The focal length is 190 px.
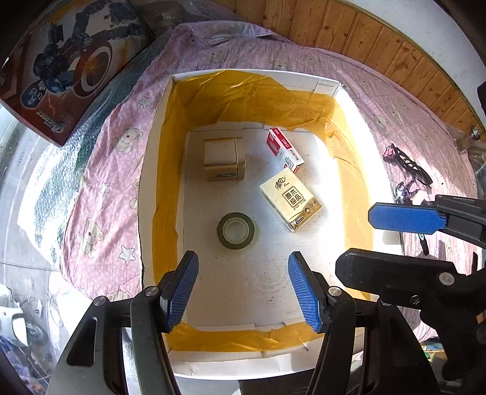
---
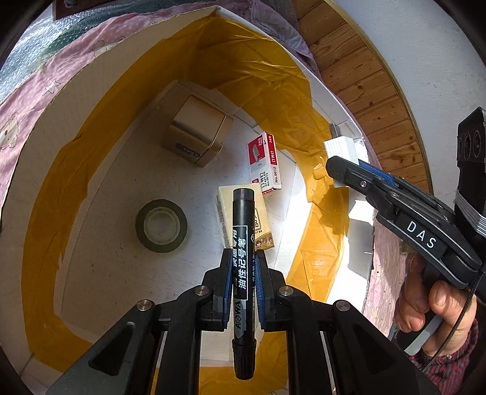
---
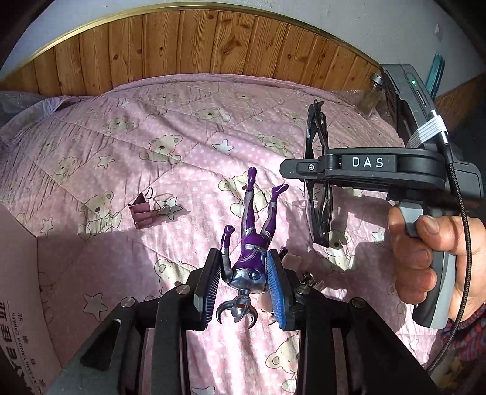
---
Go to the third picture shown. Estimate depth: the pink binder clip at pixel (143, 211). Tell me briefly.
16.1 cm or so.
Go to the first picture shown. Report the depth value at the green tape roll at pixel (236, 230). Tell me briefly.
24.6 cm, roughly.
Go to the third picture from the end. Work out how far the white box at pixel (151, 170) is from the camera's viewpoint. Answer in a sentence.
I'd say 16.1 cm.
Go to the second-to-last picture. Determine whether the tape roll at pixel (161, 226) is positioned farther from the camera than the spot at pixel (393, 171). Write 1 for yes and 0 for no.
0
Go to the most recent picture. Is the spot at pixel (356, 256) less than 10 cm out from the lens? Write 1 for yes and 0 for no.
0
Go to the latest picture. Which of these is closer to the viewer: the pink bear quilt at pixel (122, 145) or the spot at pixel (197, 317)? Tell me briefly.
The spot at pixel (197, 317), by the look of it.
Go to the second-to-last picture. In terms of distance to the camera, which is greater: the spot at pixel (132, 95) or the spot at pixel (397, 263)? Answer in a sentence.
It would be the spot at pixel (397, 263).
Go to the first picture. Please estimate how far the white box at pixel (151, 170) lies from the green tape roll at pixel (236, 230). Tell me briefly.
~13.3 cm
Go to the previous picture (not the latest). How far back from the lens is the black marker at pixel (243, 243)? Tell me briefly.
Depth: 10.5 cm.
